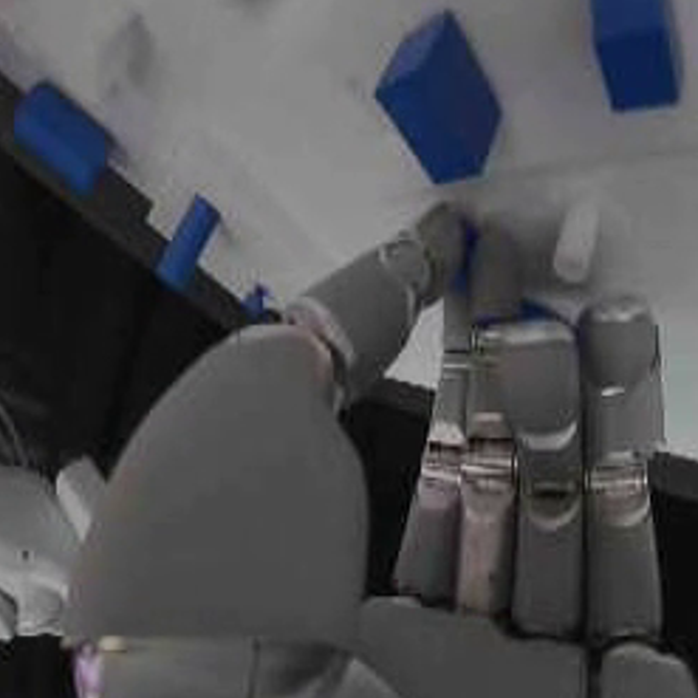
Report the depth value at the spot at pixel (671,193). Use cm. 6.3
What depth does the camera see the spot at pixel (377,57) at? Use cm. 7.7
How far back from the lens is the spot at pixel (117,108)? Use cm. 16.8
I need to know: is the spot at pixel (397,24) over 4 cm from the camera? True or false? True.
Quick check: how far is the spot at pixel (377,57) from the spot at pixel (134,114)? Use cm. 14.9
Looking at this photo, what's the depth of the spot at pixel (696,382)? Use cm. 10.2
